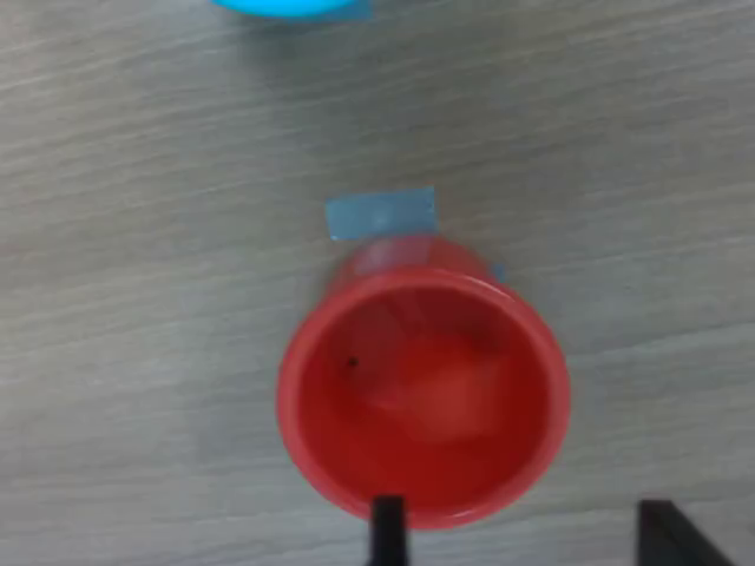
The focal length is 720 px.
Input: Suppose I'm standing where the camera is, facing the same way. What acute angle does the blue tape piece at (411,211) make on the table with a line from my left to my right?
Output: 6°
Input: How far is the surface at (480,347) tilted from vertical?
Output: 50°
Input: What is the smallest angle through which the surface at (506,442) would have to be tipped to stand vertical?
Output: 4°
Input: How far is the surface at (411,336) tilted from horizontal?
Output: 10°
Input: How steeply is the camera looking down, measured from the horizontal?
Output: 71°
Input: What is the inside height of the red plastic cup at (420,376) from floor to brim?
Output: 7 centimetres
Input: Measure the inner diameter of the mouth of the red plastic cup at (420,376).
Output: 8 centimetres
